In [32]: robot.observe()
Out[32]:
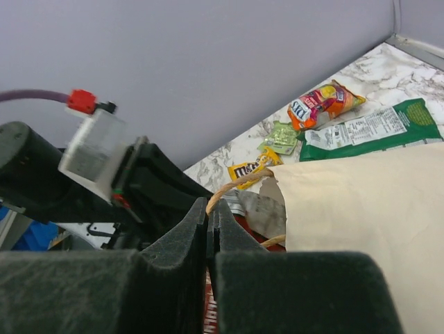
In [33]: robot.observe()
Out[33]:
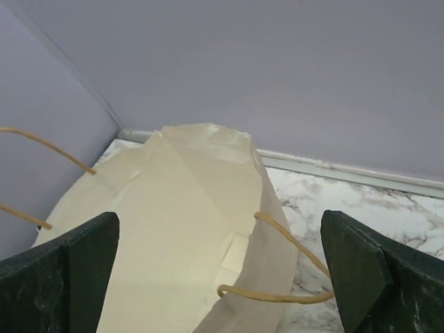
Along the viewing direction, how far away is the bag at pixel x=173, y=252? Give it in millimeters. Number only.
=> 469
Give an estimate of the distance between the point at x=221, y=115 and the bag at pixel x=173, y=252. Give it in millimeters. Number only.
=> 337
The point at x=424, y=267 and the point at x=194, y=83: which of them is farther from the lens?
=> point at x=194, y=83
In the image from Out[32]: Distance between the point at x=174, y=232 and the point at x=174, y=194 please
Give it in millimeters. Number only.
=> 166
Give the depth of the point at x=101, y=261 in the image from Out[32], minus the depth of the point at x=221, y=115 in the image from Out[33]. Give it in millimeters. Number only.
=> -681
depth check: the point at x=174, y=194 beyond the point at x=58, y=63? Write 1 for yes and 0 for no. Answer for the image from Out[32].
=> 0
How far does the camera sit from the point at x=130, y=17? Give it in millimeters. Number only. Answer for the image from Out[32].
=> 560
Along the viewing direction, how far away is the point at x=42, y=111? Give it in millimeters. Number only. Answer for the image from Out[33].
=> 822
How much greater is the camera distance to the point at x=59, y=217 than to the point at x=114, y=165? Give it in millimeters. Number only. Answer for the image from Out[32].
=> 51
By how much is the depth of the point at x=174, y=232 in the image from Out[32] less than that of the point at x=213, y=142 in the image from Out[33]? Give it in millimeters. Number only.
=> 283
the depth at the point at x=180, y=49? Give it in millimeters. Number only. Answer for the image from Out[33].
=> 605
